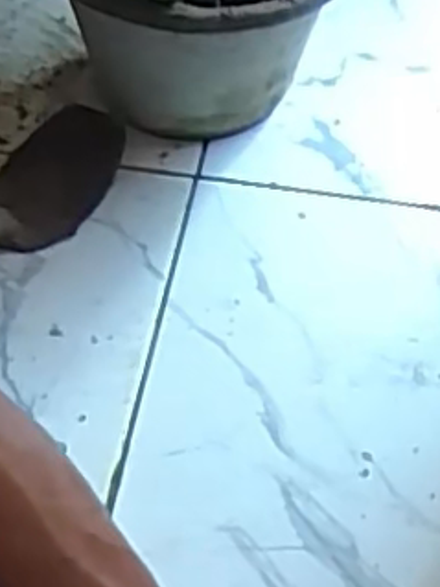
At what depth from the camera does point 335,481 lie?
2.104 feet

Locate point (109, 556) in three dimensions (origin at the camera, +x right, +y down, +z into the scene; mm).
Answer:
(-37, 88, 355)

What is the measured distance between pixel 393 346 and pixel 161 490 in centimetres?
18.7

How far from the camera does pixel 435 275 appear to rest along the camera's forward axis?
0.75m

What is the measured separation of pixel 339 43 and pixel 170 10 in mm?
270

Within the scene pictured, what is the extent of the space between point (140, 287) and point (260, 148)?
0.555 feet

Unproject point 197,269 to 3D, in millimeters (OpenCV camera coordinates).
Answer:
(-16, -17, 746)

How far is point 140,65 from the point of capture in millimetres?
778

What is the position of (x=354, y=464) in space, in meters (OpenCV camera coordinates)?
(0.082, 0.104, 0.648)

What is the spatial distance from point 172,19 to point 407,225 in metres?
0.23

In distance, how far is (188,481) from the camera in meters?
0.64

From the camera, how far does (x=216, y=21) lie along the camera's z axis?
0.69 m

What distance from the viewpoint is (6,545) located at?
0.34 meters

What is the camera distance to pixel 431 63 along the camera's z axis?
35.83 inches

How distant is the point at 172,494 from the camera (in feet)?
2.08

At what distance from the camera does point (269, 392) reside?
687mm

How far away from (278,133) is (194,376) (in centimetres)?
24.5

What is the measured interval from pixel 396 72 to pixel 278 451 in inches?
15.62
